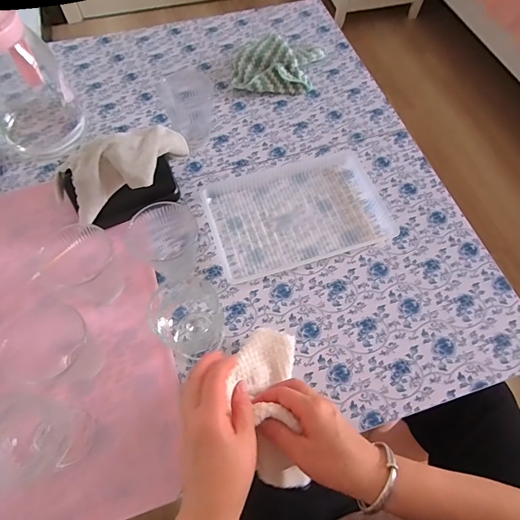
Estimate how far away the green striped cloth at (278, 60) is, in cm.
62.2
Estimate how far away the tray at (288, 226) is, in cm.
50.0
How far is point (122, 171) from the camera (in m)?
0.415
